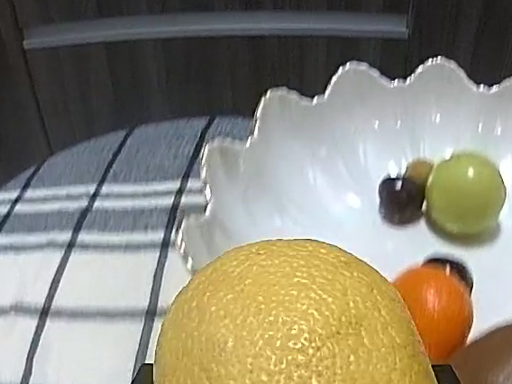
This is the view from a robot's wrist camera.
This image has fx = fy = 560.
i want the orange at (x=438, y=303) where the green fruit at (x=463, y=188) is. how far left/right, up/down and forward/back in camera terms? Answer in centimeters. Count left and up and forward as positive. Format: JSON

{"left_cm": -3.2, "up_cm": 5.6, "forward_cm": 6.5}

Is the green fruit at (x=463, y=188) too wide for gripper fingers that max out at 3 centimetres? Format: JSON

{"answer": true}

